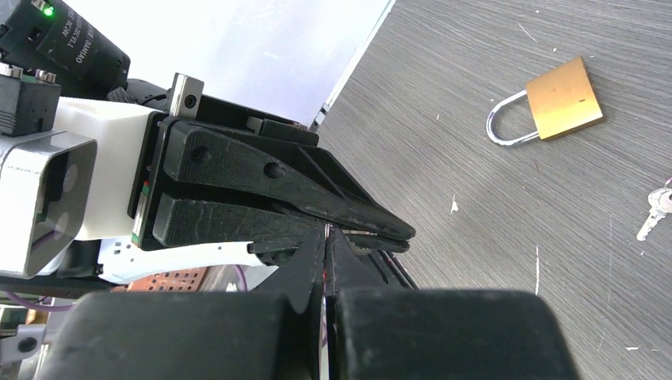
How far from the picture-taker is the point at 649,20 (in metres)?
0.292

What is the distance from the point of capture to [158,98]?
196 millimetres

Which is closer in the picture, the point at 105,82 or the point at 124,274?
the point at 105,82

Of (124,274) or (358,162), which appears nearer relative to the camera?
(124,274)

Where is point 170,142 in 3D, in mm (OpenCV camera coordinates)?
(-65, -21, 137)

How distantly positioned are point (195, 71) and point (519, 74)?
0.489 meters

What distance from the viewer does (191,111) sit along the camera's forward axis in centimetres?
14.9

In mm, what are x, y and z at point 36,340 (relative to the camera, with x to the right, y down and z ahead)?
(-484, 240, 555)

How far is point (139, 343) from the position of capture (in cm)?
3.1

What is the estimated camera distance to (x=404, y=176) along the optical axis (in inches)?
18.06

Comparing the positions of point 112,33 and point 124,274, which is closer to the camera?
point 124,274

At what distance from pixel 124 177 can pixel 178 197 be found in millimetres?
24

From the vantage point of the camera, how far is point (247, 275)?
71.2cm

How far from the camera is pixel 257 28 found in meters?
0.580

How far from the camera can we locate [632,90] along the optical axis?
0.289 m

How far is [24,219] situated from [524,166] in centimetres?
37.6

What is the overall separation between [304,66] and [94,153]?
0.577m

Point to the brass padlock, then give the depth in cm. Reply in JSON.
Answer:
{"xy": [555, 104], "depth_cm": 31.8}
